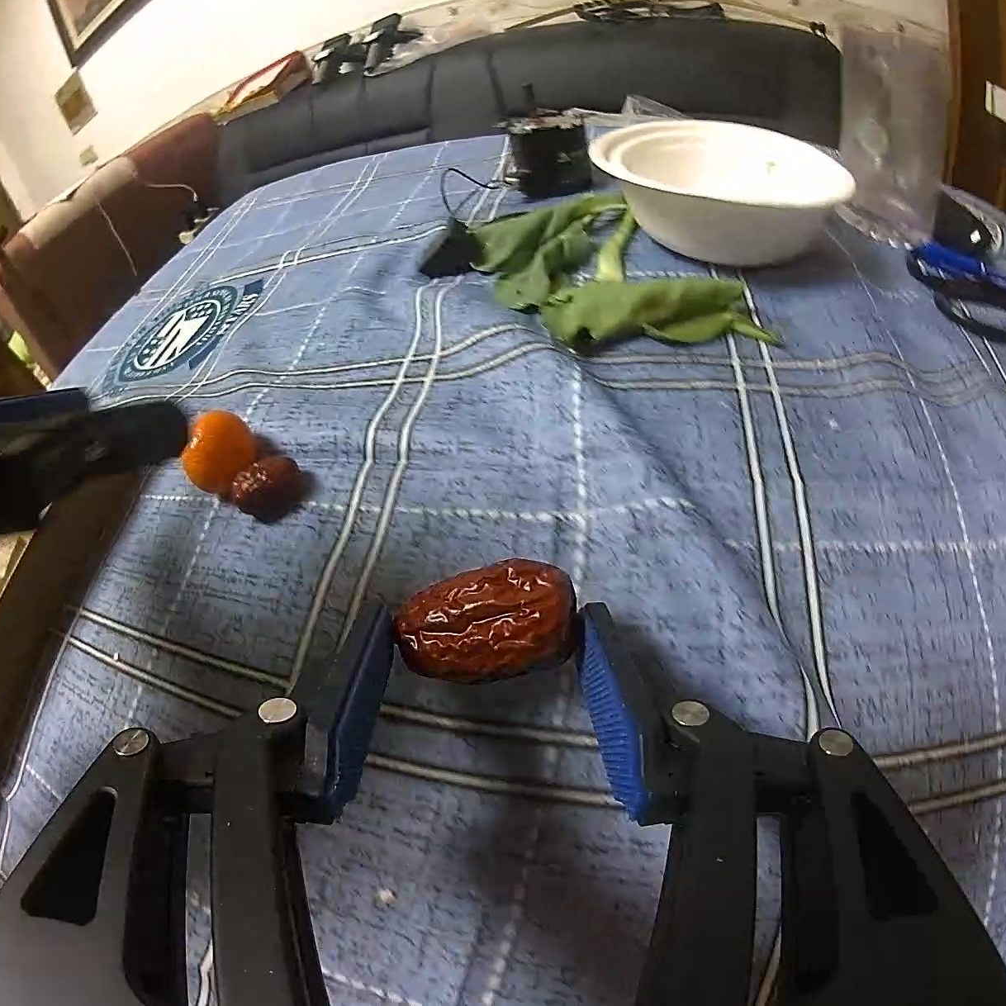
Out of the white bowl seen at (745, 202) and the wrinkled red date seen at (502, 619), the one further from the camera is the white bowl.
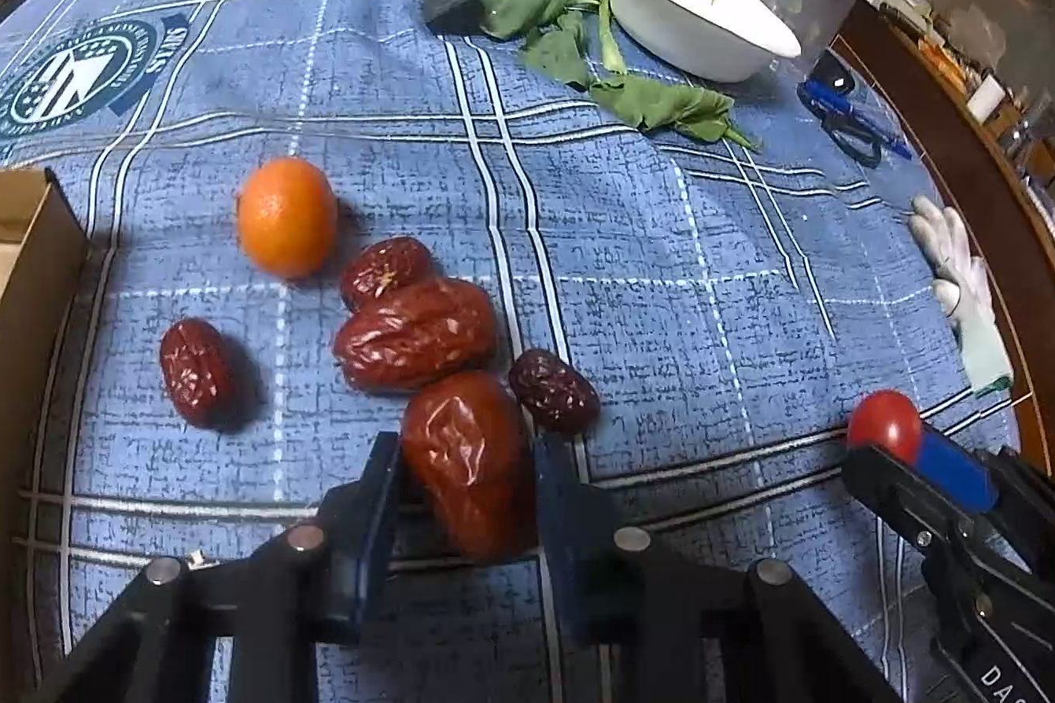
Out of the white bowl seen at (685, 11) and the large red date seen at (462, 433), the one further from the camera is the white bowl.
